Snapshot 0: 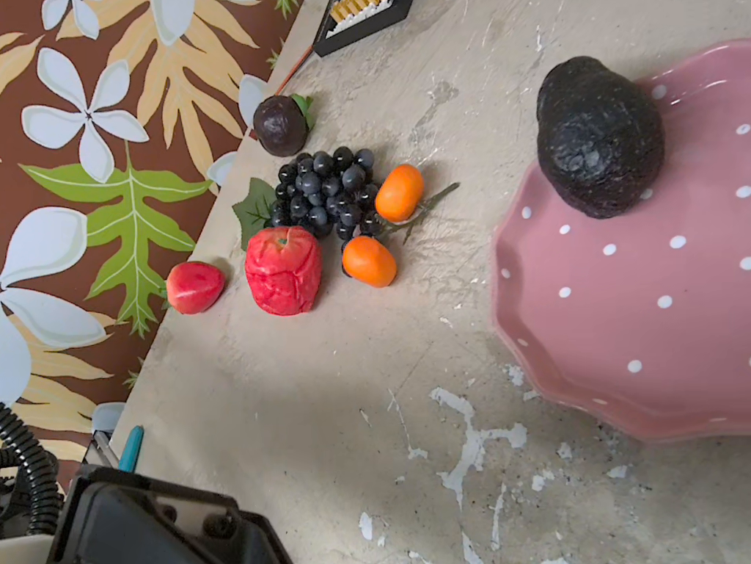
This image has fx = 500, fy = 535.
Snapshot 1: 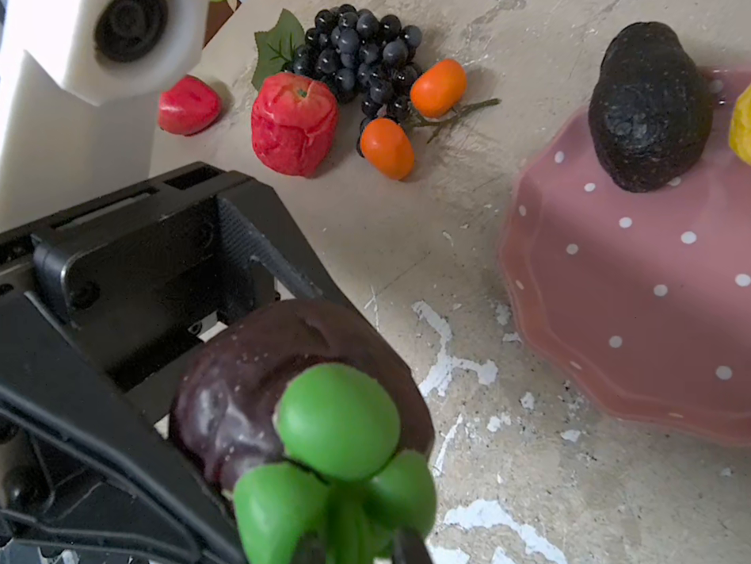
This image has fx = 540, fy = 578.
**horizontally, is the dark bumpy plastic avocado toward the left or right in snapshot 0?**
Right.

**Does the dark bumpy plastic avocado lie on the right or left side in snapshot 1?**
Right.

